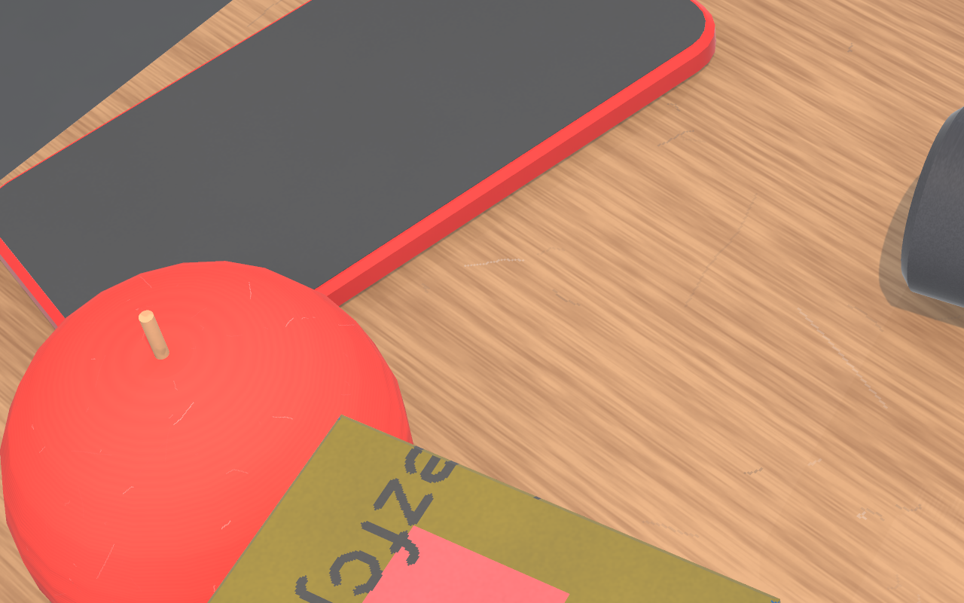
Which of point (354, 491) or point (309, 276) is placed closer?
point (354, 491)

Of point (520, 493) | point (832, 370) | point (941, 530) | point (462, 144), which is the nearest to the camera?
point (520, 493)

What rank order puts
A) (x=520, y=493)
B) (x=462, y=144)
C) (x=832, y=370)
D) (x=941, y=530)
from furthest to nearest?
(x=462, y=144) > (x=832, y=370) > (x=941, y=530) > (x=520, y=493)

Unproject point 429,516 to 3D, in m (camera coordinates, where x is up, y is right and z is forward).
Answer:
(-0.031, -0.008, 0.302)

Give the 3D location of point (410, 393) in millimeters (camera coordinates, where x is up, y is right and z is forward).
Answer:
(-18, -14, 417)

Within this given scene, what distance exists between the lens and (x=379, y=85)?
0.459m

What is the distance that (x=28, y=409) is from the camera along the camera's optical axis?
35.2cm

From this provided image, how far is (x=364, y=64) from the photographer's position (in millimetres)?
463

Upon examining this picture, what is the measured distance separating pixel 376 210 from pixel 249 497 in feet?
0.369

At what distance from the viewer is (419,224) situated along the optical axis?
0.433 metres

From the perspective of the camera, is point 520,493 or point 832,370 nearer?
point 520,493

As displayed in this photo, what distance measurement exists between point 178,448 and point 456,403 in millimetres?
89

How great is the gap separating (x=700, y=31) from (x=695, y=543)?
12.5 cm

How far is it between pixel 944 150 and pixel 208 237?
0.153 meters

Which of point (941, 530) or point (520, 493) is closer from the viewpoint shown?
point (520, 493)

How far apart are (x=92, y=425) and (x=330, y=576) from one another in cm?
6.3

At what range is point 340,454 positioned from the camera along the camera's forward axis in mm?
311

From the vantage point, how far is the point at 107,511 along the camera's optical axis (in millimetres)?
338

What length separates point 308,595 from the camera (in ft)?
0.975

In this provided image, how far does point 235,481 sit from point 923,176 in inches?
5.61

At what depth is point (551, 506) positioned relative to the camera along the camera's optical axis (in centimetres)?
30.1

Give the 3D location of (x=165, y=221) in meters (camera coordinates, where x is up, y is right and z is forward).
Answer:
(0.017, -0.067, 0.443)

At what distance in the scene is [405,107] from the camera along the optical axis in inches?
17.86
